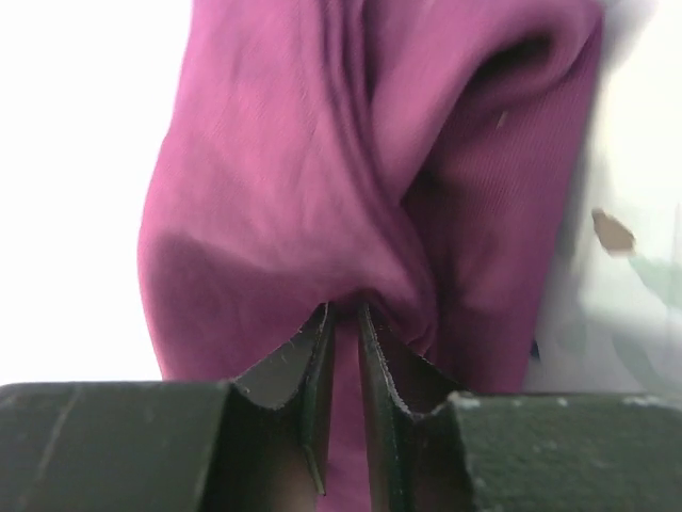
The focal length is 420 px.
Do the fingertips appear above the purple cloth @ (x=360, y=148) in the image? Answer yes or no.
no
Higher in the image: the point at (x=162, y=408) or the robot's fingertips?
the robot's fingertips
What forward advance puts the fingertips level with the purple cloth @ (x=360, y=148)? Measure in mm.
around 7 millimeters
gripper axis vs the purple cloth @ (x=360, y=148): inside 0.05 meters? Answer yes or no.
no
